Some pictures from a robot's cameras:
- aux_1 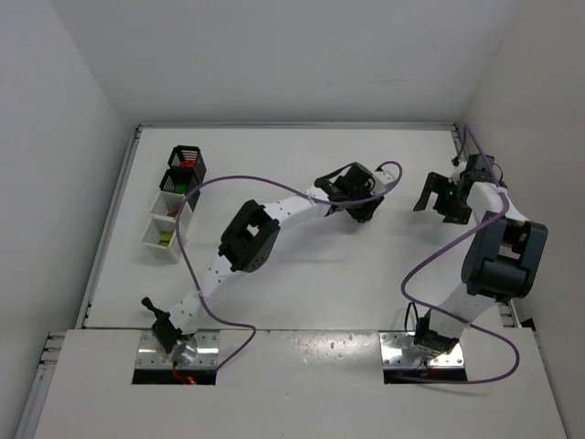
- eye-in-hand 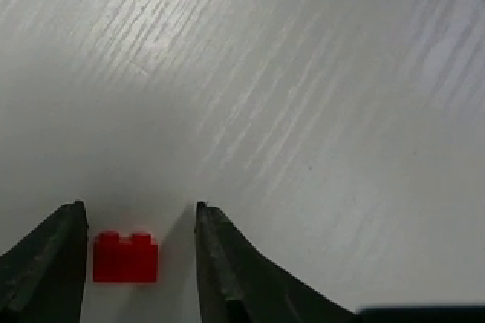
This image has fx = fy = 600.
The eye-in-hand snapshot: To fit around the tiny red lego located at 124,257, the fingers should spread 1.5 cm.
